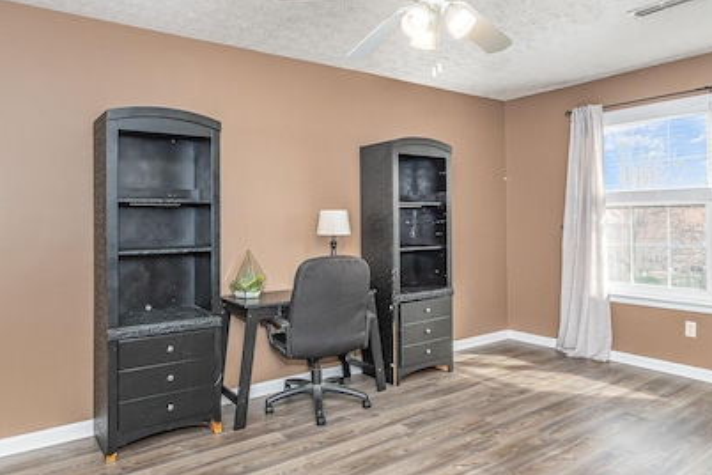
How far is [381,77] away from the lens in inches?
174

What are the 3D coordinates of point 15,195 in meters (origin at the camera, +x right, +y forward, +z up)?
(-1.87, 2.90, 0.24)

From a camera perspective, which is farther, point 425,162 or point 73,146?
point 425,162

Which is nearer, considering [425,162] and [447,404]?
[447,404]

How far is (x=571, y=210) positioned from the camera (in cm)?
464

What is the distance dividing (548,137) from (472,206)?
98 cm

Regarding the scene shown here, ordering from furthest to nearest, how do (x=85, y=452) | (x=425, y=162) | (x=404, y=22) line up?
(x=425, y=162), (x=85, y=452), (x=404, y=22)

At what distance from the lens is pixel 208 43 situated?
3510 mm

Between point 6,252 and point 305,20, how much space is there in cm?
212

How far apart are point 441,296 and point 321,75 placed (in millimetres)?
2007

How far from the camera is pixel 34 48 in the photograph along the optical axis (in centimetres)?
293

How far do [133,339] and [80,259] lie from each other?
2.06 ft

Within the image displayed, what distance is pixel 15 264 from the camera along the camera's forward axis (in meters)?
2.92

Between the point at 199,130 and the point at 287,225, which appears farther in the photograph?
the point at 287,225

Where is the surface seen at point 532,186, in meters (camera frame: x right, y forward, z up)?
(1.75, 5.14, 0.51)

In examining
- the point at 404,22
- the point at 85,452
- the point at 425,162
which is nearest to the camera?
the point at 404,22

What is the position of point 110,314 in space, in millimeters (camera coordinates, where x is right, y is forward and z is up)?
(-1295, 2837, -399)

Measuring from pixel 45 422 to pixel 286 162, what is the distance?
7.17 feet

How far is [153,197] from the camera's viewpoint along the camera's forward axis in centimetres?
305

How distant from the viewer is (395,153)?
158 inches

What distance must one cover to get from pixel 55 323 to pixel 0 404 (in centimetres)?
47

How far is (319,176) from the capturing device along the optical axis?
13.4 ft

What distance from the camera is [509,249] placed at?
5401 millimetres
